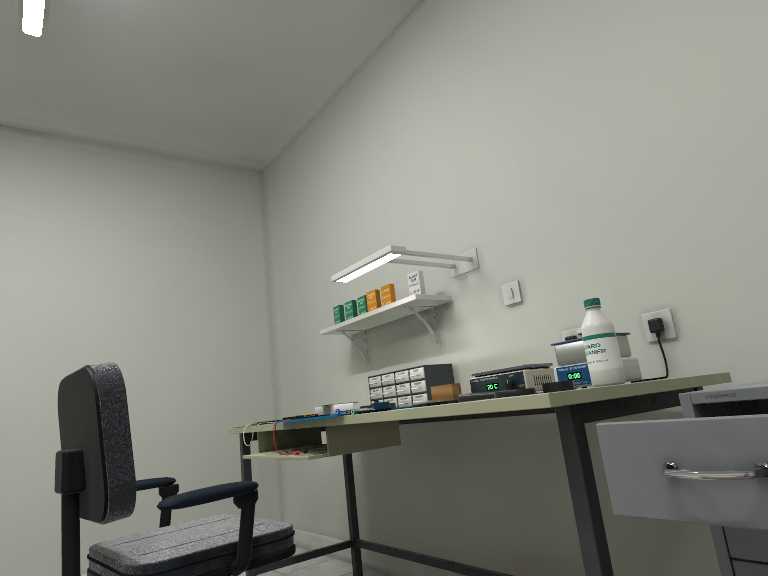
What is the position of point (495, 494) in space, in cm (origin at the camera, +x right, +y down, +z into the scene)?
(42.0, 77.8, 195.0)

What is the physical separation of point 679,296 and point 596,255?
0.940 feet

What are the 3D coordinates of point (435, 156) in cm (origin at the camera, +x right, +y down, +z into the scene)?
(23.1, -59.0, 231.9)

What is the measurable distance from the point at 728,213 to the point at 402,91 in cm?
163.0

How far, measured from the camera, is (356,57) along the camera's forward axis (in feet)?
9.109

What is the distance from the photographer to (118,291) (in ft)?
10.299

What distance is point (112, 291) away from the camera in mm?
3120

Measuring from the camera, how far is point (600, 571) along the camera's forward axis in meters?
0.906

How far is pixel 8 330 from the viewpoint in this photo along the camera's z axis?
109.22 inches

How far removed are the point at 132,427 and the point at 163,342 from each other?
0.525m

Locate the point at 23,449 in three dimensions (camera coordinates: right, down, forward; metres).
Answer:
(-1.871, 0.838, 2.684)

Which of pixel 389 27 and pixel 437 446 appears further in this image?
pixel 389 27

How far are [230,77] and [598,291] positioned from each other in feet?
7.358

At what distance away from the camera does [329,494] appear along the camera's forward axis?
292.6 centimetres

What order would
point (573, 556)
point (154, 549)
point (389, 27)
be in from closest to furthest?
1. point (154, 549)
2. point (573, 556)
3. point (389, 27)

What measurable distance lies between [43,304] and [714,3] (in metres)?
3.293

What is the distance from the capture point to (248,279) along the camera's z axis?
3651 millimetres

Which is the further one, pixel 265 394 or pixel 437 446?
pixel 265 394

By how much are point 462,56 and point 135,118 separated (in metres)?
2.019

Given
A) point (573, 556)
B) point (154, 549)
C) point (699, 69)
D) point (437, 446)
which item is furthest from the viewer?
point (437, 446)

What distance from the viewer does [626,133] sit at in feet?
5.236

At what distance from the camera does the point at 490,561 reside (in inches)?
76.97

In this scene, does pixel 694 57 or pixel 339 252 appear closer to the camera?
pixel 694 57
